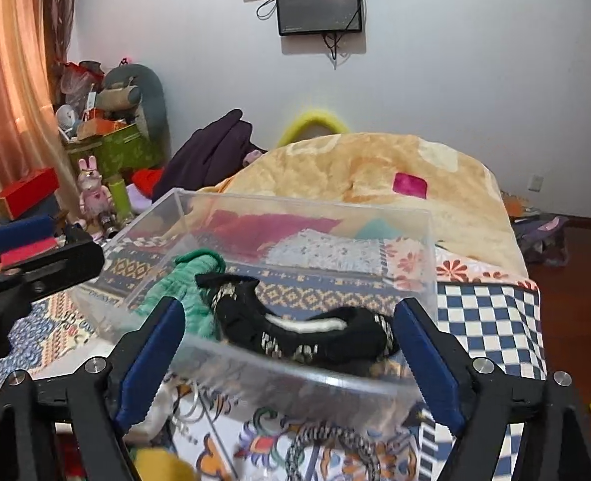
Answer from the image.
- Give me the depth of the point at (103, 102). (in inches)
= 56.6
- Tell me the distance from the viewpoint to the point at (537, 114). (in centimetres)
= 113.3
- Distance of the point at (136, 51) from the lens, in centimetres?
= 143.7
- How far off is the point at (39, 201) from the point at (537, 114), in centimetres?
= 231.3
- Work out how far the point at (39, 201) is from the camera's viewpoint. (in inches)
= 33.9
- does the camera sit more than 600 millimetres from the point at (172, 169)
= Yes.
